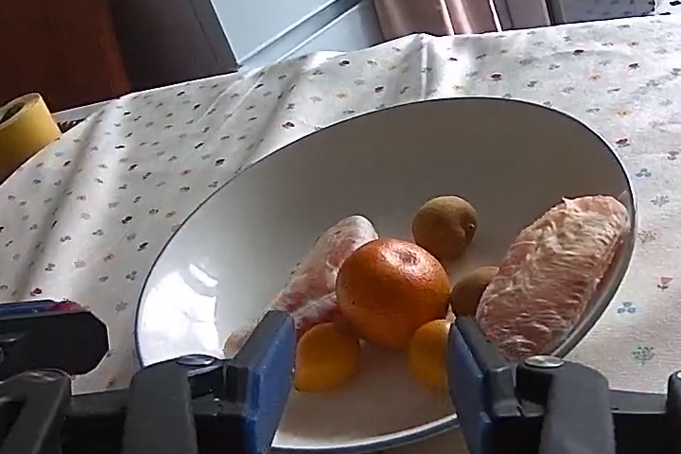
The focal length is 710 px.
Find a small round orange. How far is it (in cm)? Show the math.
Location: (419, 354)
Edges: (426, 388), (430, 322)
Size in the image = √((430 - 426)² + (388 - 322)²) = 66 px
Actual size ≈ 2.3 cm
Distance from the camera = focal length · actual size / size in the image = 710 · 2.3 / 66 = 24.7 cm
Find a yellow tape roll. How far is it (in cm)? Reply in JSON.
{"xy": [19, 128], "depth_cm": 58.2}
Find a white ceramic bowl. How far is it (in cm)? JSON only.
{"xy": [514, 157], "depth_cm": 31.8}
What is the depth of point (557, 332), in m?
0.204
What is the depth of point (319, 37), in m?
1.228
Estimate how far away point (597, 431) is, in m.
0.076
